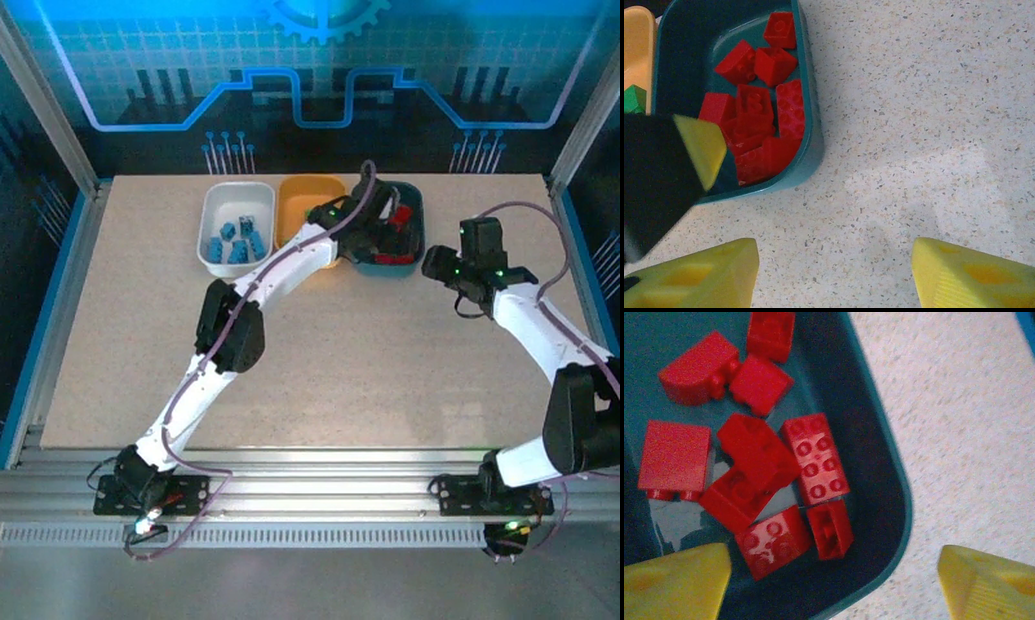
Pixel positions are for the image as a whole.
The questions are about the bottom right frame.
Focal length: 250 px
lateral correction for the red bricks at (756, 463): Left.
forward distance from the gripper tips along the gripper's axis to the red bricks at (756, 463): 7 centimeters.
